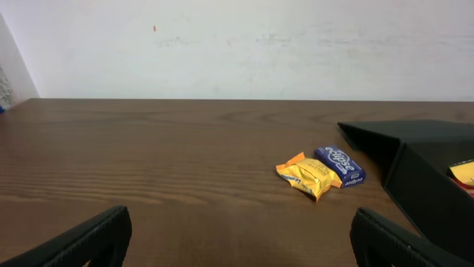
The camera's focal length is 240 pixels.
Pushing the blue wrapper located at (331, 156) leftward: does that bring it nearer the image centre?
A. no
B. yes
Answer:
B
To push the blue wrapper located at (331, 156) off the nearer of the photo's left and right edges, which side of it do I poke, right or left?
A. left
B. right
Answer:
A
